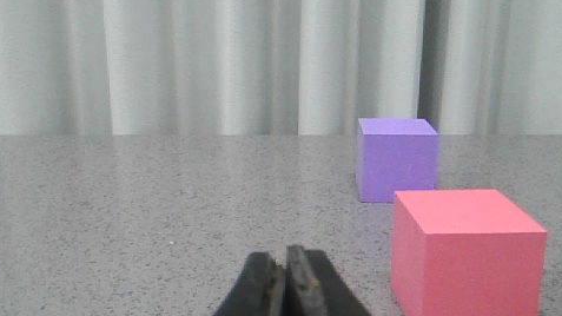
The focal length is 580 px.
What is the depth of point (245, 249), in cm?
40.5
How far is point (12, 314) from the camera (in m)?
0.327
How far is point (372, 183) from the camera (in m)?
0.486
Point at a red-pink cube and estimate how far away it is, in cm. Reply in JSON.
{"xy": [467, 248], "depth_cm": 28.4}
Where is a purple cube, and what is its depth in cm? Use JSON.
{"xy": [398, 149], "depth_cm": 47.5}
